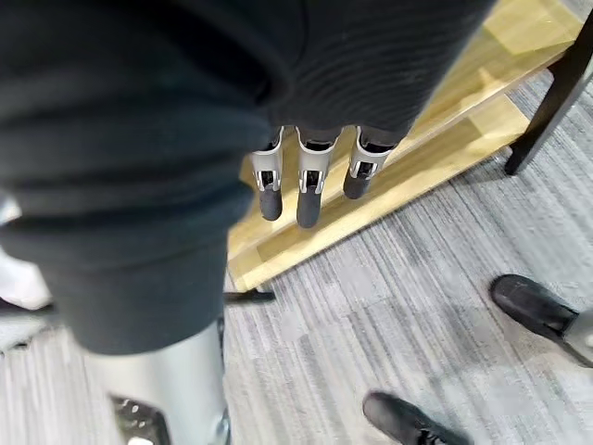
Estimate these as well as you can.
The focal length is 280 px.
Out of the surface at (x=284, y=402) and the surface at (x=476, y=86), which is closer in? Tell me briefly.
The surface at (x=476, y=86), it seems.
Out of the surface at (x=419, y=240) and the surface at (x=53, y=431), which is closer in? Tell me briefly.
The surface at (x=419, y=240), it seems.
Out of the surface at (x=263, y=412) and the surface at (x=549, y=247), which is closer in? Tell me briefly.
The surface at (x=549, y=247), it seems.
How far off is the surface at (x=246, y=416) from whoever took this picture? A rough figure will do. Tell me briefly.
Depth: 25 inches.
